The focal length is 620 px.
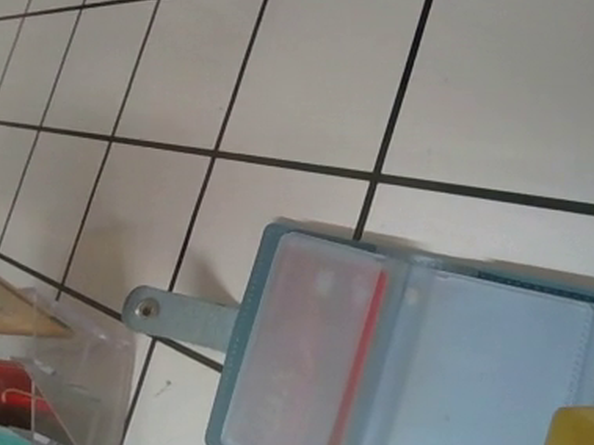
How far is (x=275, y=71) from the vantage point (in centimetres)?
31.5

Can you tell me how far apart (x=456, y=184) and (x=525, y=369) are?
0.072 meters

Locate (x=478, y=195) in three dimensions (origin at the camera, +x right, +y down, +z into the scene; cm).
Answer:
(6.6, -1.0, 23.4)

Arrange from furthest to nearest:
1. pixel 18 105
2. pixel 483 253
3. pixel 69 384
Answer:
pixel 18 105, pixel 69 384, pixel 483 253

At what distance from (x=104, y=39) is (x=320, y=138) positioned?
0.222 metres

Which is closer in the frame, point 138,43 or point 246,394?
point 246,394

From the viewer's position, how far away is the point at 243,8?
342 millimetres

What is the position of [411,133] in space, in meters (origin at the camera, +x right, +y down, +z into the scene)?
(0.046, -0.036, 0.257)

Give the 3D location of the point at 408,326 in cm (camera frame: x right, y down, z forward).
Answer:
(3.9, 3.7, 22.8)

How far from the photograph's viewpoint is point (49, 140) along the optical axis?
1.433ft

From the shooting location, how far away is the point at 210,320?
283 mm

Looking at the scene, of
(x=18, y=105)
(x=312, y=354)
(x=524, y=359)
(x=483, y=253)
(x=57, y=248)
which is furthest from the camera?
(x=18, y=105)

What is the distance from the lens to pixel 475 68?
0.815 ft

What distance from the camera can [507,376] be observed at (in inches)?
8.07

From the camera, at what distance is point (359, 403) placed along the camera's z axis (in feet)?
0.758

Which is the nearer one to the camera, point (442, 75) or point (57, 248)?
point (442, 75)

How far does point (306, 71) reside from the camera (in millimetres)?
302

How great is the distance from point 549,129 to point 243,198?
5.50 inches

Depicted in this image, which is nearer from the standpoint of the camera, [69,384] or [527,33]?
[527,33]

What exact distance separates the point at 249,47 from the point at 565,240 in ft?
0.627

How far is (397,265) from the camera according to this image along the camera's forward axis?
23.7 cm

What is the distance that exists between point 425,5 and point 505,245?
0.112m

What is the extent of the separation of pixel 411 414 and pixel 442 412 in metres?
0.011
